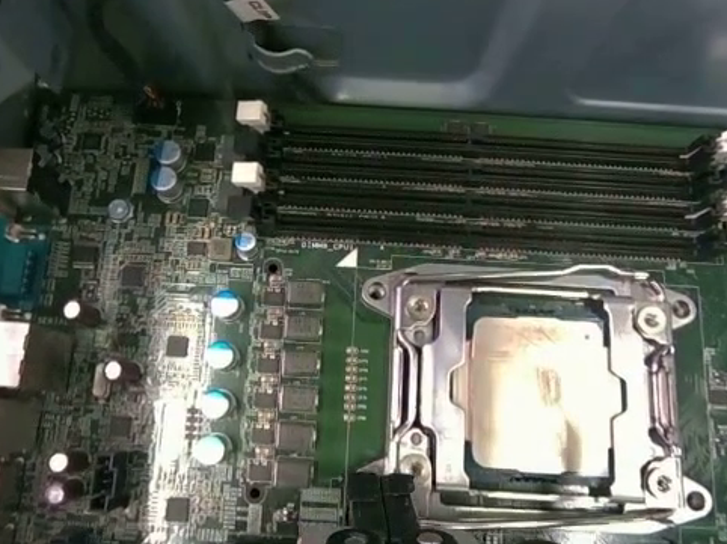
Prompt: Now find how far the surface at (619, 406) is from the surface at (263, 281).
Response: ~11.0 cm.

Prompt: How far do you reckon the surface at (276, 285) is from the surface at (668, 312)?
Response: ~11.8 cm.

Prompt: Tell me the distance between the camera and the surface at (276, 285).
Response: ~18.2 cm.

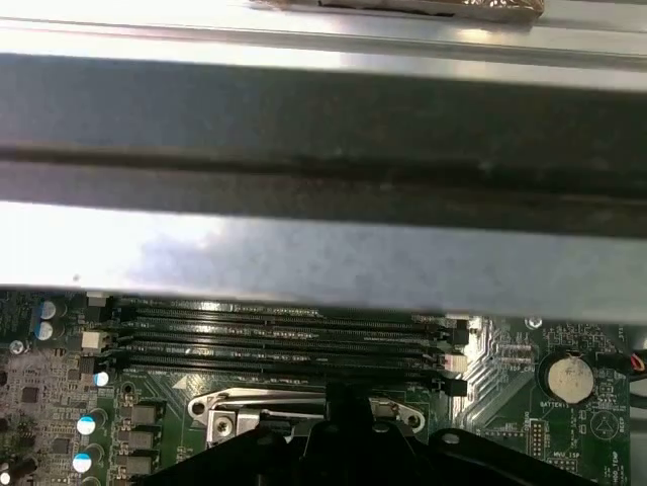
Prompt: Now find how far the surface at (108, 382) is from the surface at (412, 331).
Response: ~13.3 cm.

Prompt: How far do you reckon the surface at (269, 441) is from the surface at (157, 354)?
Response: ~9.2 cm.

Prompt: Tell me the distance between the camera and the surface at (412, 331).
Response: ~17.0 cm.

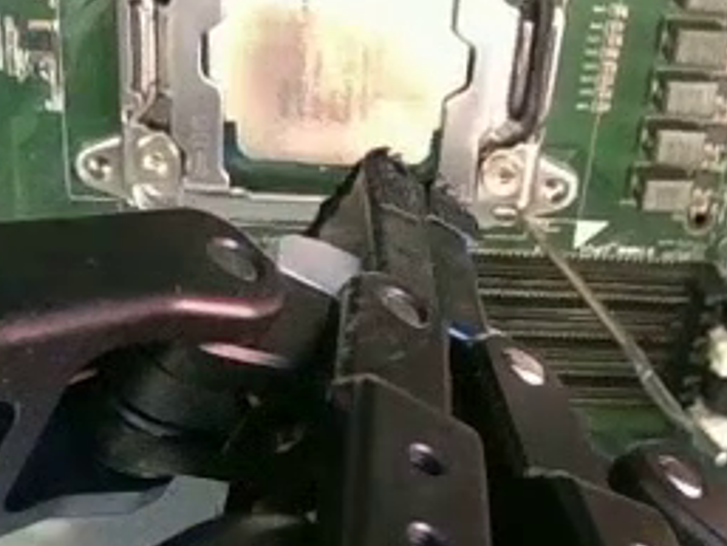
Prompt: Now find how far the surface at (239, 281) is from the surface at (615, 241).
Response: ~14.9 cm.

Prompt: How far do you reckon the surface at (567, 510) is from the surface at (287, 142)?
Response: ~13.4 cm.

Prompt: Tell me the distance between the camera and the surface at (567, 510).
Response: ~9.8 cm.

